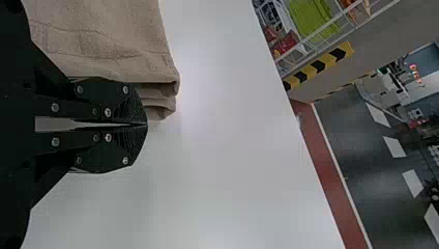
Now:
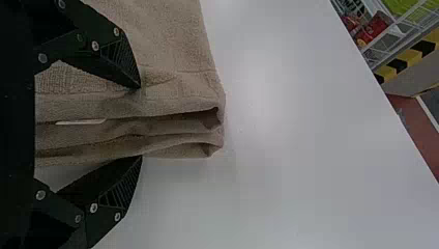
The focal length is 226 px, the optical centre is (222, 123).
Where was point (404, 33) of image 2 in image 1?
[306, 52]
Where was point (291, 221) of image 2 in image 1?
[219, 172]
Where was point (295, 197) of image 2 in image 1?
[223, 157]
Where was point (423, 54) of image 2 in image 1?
[318, 71]
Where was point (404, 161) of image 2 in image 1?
[294, 141]
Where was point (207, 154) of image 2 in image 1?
[162, 117]
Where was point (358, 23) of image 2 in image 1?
[276, 36]
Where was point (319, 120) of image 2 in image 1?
[242, 106]
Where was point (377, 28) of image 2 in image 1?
[289, 43]
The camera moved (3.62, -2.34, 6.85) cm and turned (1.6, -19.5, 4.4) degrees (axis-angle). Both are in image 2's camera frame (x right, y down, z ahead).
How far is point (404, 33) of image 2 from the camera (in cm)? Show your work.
Same point in image 1: (306, 52)
Lens distortion: small
With the camera's turn undone = (306, 52) rotated by (-1.6, 19.5, -4.4) degrees = (402, 34)
Disparity in x = 402 - 404 = -2 px, too small to triangulate
Depth by eye ~ 131.8 cm
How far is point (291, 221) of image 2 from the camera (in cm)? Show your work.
Same point in image 1: (219, 172)
Lens distortion: small
With the camera's turn undone = (219, 172) rotated by (-1.6, 19.5, -4.4) degrees = (303, 179)
Disparity in y = 179 - 221 = -42 px
Pixels from centre = 179 - 123 = 56 px
Depth = (focal length * move down - pixels from centre * move ahead) / disparity = (226 * (-2.34) - 56 * 6.85) / (-42) = (-528.84 - 383.6) / (-42) = -912.44 / (-42) = 21.7 cm
